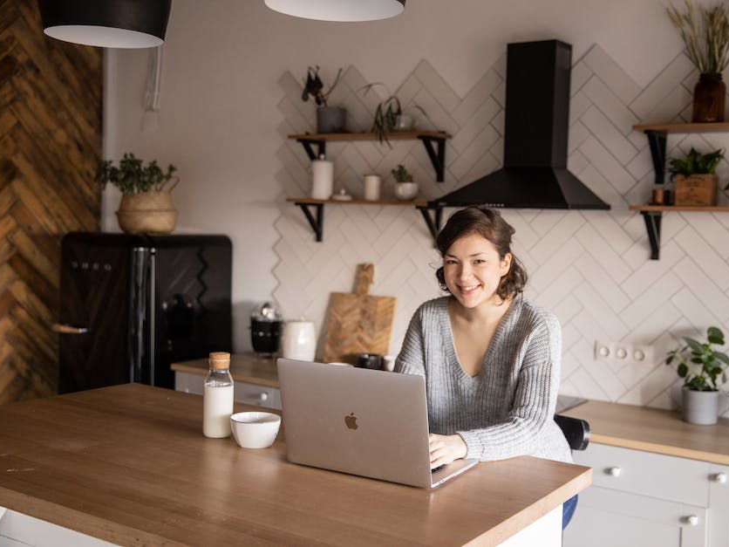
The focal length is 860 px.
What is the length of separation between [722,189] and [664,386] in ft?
2.57

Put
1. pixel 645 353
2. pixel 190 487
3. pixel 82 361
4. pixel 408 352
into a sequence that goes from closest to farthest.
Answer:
pixel 190 487
pixel 408 352
pixel 645 353
pixel 82 361

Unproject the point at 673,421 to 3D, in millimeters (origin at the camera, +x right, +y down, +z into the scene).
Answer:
(1134, 544, 3149)

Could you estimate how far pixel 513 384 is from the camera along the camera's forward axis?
2.41 metres

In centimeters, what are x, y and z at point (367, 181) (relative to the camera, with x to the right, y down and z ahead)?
(1, -42, 398)

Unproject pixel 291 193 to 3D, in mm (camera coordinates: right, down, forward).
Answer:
(-371, -409, 4399)

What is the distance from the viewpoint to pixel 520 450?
216 cm

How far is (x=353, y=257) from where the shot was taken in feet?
13.7

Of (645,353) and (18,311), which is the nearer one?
(645,353)

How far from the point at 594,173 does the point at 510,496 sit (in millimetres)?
1994

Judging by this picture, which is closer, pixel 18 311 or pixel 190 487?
pixel 190 487

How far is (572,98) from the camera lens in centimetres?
351

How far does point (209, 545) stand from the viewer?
58.4 inches

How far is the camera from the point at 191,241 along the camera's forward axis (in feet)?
14.3

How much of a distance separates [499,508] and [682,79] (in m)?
2.18

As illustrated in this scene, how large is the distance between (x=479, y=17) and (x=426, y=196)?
812mm

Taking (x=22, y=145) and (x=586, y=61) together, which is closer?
(x=586, y=61)

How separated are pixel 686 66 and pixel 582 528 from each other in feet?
5.75

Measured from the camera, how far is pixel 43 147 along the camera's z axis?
467 centimetres

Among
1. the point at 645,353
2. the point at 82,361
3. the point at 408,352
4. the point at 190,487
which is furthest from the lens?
the point at 82,361

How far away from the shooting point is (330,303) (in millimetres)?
4264

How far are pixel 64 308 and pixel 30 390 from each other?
0.61m

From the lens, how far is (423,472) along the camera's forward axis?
182 centimetres
